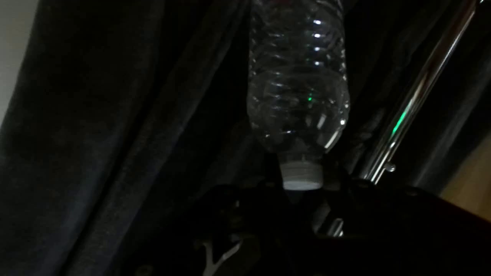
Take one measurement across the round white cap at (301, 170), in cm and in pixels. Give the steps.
True size ≈ 1.7 cm
Edges: (300, 160), (303, 190)
Apparent size = √((303 - 300)² + (190 - 160)²) = 30 px
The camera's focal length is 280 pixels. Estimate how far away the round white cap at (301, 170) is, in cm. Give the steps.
Depth = focal length × true size / apparent size = 280 × 1.7 / 30 = 15.9 cm
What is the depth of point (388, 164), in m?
0.281
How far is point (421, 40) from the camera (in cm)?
28.3
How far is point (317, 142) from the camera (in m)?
0.153
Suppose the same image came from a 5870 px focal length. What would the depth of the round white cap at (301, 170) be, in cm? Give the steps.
Depth = focal length × true size / apparent size = 5870 × 1.7 / 30 = 332.6 cm
